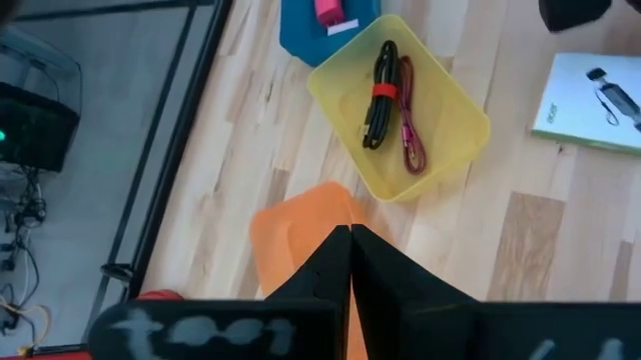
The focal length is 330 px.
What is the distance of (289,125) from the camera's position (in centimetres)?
46.9

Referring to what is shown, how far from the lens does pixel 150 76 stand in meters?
2.115

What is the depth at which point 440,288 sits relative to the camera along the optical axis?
0.064 metres

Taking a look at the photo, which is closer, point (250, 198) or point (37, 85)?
point (250, 198)

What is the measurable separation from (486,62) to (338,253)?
371mm

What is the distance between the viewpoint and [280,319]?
0.115 feet

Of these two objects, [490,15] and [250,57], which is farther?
[250,57]

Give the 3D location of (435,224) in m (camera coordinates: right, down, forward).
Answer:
(0.123, 0.045, 0.355)

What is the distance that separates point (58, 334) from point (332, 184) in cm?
250.7

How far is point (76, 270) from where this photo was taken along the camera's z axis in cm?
204.8

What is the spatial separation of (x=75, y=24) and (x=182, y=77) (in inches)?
65.48

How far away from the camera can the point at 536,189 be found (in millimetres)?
319

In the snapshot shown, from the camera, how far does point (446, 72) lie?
38.2 cm

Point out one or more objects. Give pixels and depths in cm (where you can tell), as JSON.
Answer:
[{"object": "dark red cord", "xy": [411, 131]}, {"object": "red tie", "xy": [380, 95]}, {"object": "orange bin", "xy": [301, 235], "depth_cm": 42.4}, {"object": "yellow bin", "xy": [446, 95], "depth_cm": 37.7}]

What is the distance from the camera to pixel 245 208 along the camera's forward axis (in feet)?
1.551

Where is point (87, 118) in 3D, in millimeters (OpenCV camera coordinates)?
(-1730, -476, 2362)

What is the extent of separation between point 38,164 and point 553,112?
9.680 feet

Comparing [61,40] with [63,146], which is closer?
[63,146]
